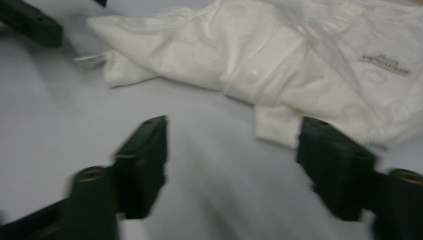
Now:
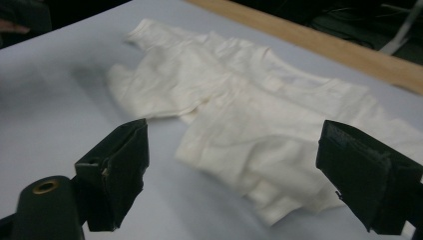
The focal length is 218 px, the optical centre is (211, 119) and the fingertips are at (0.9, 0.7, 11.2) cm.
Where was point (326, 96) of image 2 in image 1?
[418, 23]
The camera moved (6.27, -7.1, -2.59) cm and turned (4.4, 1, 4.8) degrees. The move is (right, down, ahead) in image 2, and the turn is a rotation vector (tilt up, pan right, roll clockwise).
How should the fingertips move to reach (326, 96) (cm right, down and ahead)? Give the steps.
Match in image 1: (418, 23)
Lens distortion: small
With the camera's turn undone = (418, 23) rotated by (-4.4, -1, -4.8) degrees = (397, 28)
Disparity in x = 397 − 326 = 71 px
Pixels from centre = 397 − 211 = 186 px
Depth = (focal length × move right − pixels from centre × move ahead) / disparity = (218 × 6.27 − 186 × (-2.59)) / 71 = (1366.86 − (-481.74)) / 71 = 1848.6 / 71 = 26.0 cm
Right of the camera ≈ 13.9 cm
Down from the camera ≈ -2.8 cm
Offset = (right, down, depth) − fingertips = (13.9, -2.8, 26.0) − (0.9, 0.7, 11.2) = (13.0, -3.5, 14.8) cm
Would closing now pinch that exact spot? no
